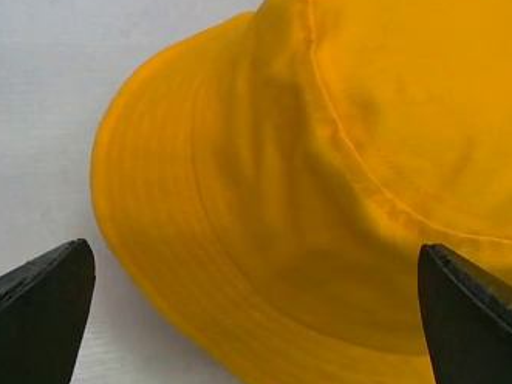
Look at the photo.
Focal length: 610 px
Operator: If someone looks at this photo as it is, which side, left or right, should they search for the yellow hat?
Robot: right
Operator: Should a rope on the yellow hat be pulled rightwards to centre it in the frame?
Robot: no
